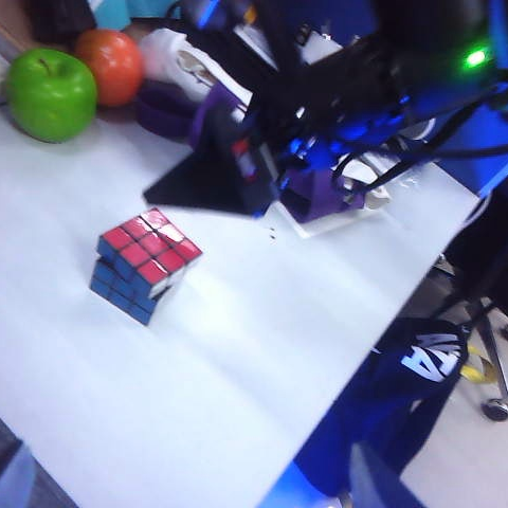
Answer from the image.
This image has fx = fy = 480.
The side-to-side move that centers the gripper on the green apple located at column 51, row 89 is 155 millimetres to the left.
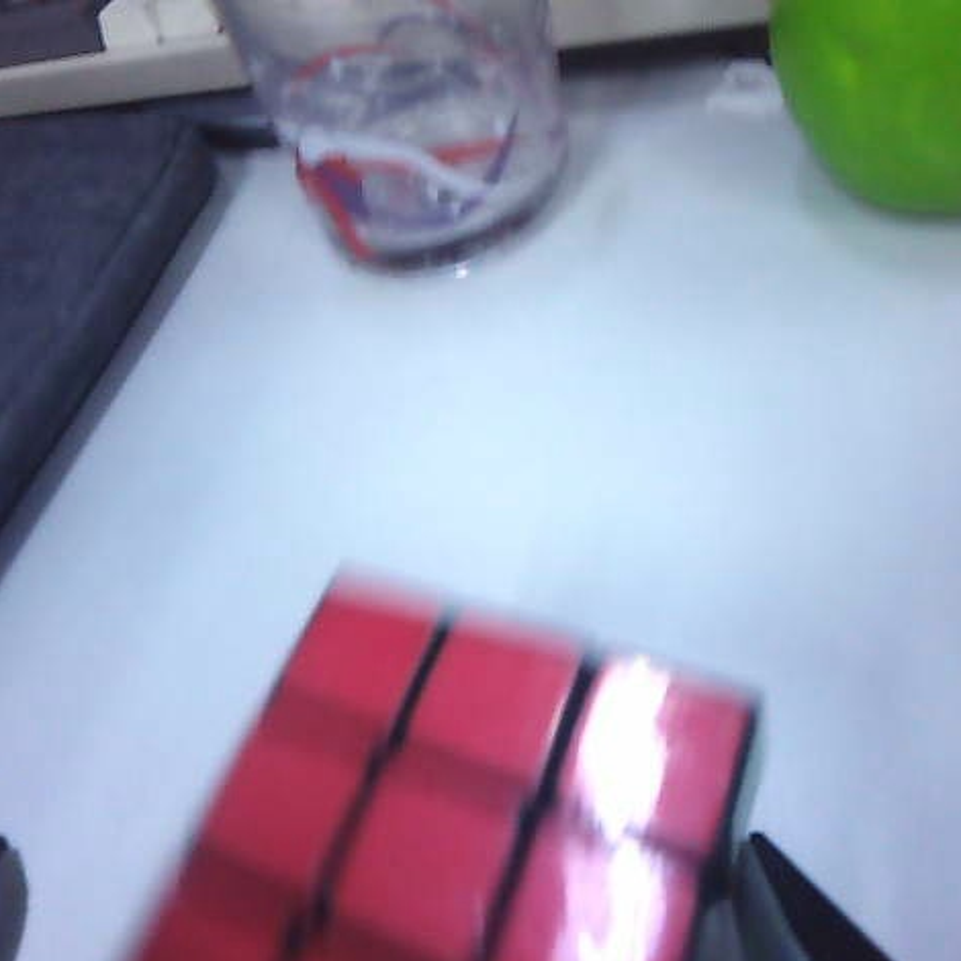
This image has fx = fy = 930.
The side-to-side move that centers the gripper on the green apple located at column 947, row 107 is 99 millimetres to the right.
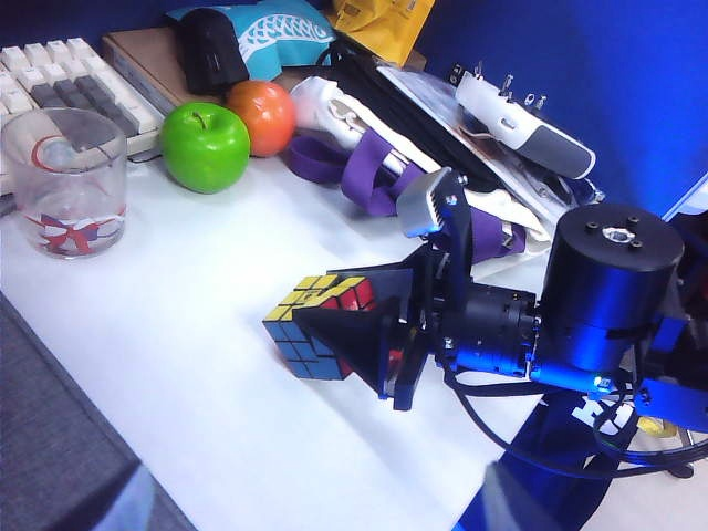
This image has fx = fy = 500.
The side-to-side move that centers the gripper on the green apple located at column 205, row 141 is 134 millimetres to the left.
